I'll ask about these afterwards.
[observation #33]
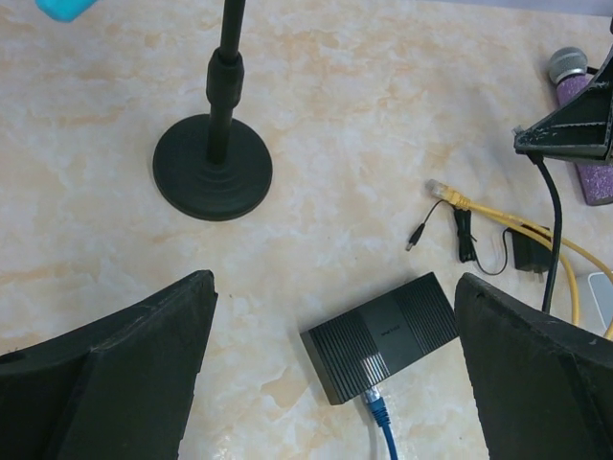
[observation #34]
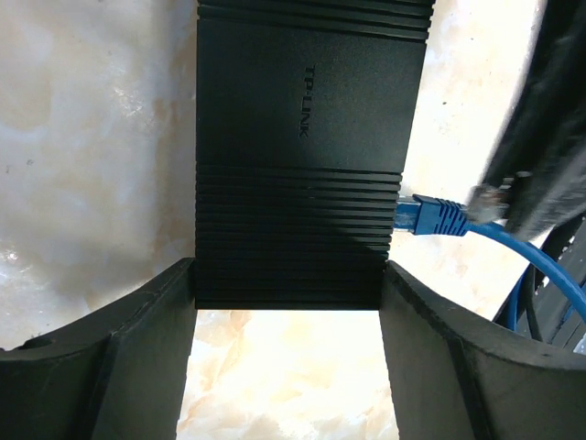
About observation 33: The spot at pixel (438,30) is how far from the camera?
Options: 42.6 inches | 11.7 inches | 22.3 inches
22.3 inches

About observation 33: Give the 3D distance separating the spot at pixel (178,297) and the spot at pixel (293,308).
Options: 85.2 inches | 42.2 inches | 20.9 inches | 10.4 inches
10.4 inches

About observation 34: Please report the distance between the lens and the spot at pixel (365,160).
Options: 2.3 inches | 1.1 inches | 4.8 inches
4.8 inches

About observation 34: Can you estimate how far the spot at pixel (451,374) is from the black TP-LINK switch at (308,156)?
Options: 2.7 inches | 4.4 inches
2.7 inches

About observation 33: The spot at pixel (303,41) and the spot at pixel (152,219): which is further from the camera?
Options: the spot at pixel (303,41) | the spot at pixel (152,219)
the spot at pixel (303,41)

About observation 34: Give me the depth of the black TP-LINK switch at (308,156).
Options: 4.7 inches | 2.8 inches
4.7 inches

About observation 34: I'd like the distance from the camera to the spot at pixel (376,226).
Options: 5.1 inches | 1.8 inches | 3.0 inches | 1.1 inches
5.1 inches

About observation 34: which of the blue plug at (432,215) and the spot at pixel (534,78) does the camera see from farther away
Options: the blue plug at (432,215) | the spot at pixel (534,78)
the blue plug at (432,215)

